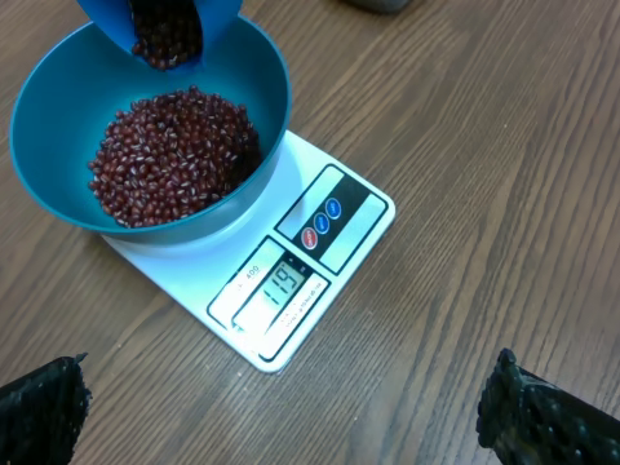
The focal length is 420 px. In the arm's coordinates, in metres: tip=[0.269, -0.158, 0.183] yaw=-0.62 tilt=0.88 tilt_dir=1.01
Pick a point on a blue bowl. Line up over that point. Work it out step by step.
Blue bowl: pixel (45, 129)
Going straight down, the gripper lands at: (310, 407)
Error right in the image ≈ -0.165 m
Error up in the image ≈ 0.160 m
Image right, in the arm's axes = (cos(yaw), sin(yaw)) = (cos(-0.62), sin(-0.62)) = (0.814, -0.581)
Image up, in the arm's axes = (-sin(yaw), cos(yaw)) = (0.581, 0.814)
Move = error right × image right + error up × image up = -0.165 × (0.814, -0.581) + 0.160 × (0.581, 0.814) = (-0.041, 0.226) m
Target = tip + move = (0.269, -0.158) + (-0.041, 0.226) = (0.228, 0.068) m
Length of the move = √((-0.041)² + 0.226²) = 0.230 m
Lined up already (within 0.02 m)? 0.230 ≥ 0.02, so no
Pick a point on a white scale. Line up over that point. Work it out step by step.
White scale: pixel (327, 221)
Going straight down, the gripper lands at: (310, 407)
Error right in the image ≈ 0.014 m
Error up in the image ≈ 0.123 m
Image right, in the arm's axes = (cos(yaw), sin(yaw)) = (cos(-0.62), sin(-0.62)) = (0.814, -0.581)
Image up, in the arm's axes = (-sin(yaw), cos(yaw)) = (0.581, 0.814)
Move = error right × image right + error up × image up = 0.014 × (0.814, -0.581) + 0.123 × (0.581, 0.814) = (0.083, 0.092) m
Target = tip + move = (0.269, -0.158) + (0.083, 0.092) = (0.352, -0.066) m
Length of the move = √(0.083² + 0.092²) = 0.124 m
Lined up already (within 0.02 m)? 0.124 ≥ 0.02, so no
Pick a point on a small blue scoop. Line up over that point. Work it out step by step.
Small blue scoop: pixel (162, 26)
Going straight down, the gripper lands at: (310, 407)
Error right in the image ≈ -0.066 m
Error up in the image ≈ 0.167 m
Image right, in the arm's axes = (cos(yaw), sin(yaw)) = (cos(-0.62), sin(-0.62)) = (0.814, -0.581)
Image up, in the arm's axes = (-sin(yaw), cos(yaw)) = (0.581, 0.814)
Move = error right × image right + error up × image up = -0.066 × (0.814, -0.581) + 0.167 × (0.581, 0.814) = (0.043, 0.174) m
Target = tip + move = (0.269, -0.158) + (0.043, 0.174) = (0.312, 0.016) m
Length of the move = √(0.043² + 0.174²) = 0.179 m
Lined up already (within 0.02 m)? 0.179 ≥ 0.02, so no
